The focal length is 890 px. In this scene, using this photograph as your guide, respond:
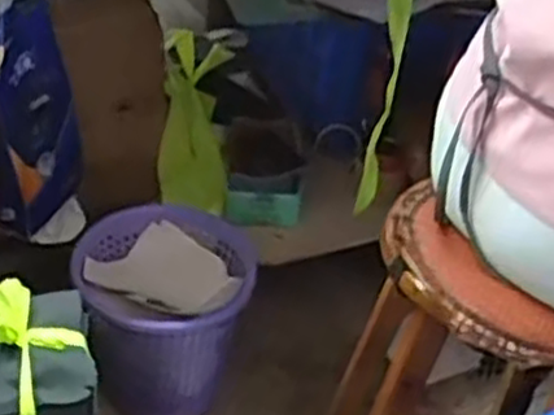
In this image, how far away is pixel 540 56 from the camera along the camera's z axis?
791mm

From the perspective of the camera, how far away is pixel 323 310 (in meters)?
1.58

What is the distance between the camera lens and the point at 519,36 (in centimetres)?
82.1

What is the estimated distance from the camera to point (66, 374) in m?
1.01

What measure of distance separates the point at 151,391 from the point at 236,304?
24.0 cm

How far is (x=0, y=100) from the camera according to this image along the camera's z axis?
1.36 meters

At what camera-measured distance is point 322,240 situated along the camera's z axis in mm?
1715

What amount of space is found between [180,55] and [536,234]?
1337mm

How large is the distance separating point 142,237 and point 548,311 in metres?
0.80

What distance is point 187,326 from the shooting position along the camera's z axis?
1.29 metres

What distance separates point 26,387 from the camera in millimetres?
992

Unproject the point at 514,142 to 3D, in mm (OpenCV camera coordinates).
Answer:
(212, -57, 851)

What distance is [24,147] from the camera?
4.673ft

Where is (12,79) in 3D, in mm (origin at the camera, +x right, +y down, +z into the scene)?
(-408, -198, 1362)

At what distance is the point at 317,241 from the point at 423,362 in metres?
0.74

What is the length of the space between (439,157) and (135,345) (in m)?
0.60

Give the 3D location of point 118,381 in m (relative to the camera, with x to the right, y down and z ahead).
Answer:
(-0.257, 0.284, 1.417)

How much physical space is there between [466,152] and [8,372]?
566 millimetres
